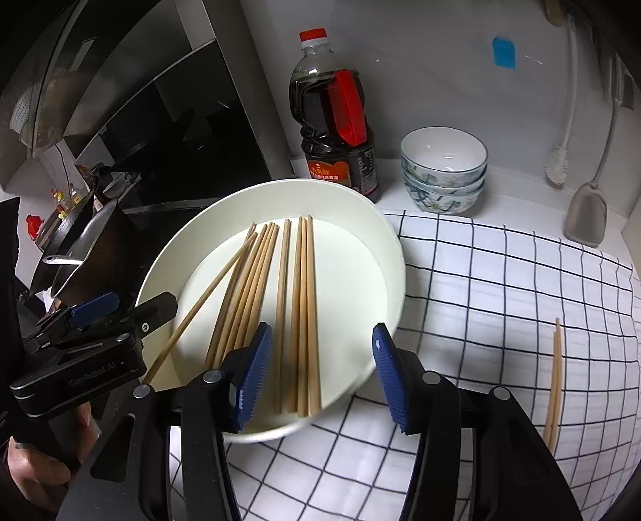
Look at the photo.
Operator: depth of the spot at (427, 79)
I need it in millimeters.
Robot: 235
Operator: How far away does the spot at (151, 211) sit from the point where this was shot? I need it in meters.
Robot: 0.558
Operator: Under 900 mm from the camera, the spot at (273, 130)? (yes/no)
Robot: Yes
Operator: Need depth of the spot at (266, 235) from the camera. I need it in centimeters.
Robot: 31.7
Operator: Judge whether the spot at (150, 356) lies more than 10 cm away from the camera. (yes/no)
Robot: Yes
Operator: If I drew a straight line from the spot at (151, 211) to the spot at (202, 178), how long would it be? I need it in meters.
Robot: 0.279
